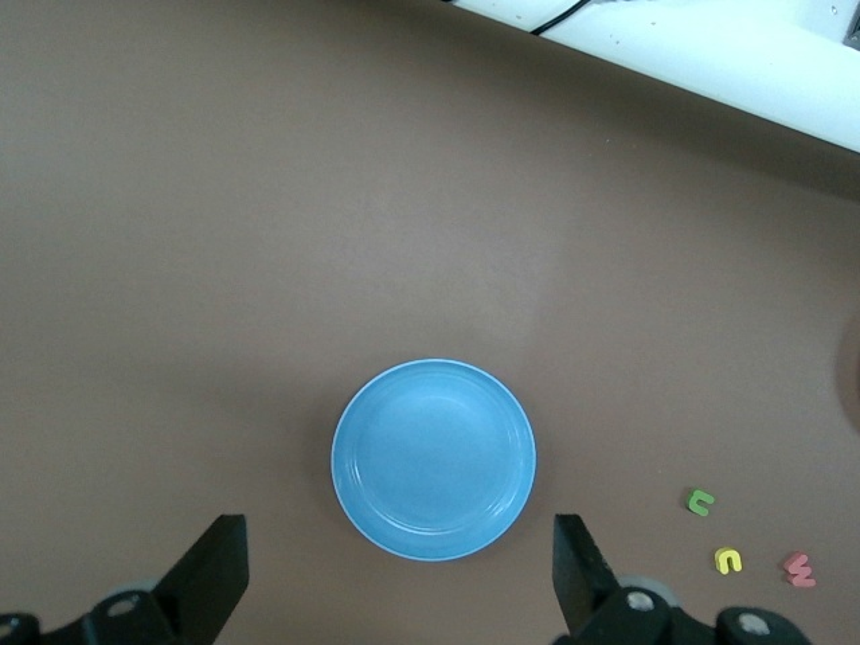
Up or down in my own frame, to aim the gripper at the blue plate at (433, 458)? down
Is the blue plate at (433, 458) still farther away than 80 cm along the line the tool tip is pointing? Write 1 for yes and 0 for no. 0
